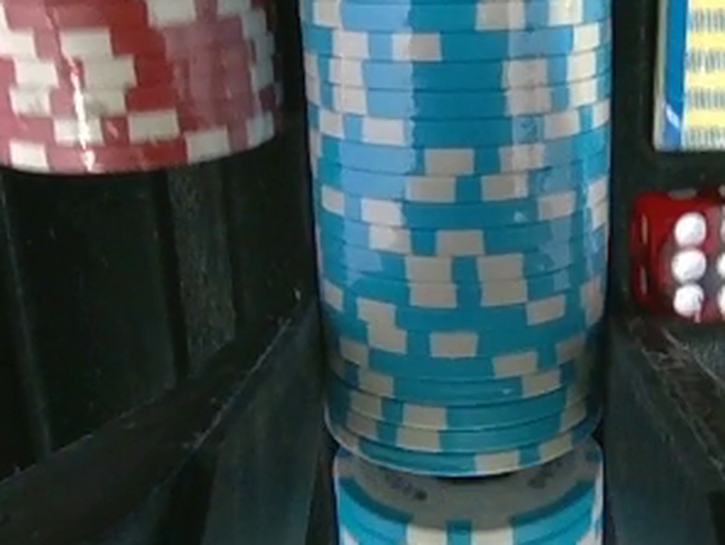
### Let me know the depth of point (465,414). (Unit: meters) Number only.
0.131

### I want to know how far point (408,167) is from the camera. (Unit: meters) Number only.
0.122

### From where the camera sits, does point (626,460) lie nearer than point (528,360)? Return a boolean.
True

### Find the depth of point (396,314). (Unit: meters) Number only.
0.129

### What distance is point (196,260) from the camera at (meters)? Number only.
0.175

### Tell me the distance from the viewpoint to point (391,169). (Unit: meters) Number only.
0.124

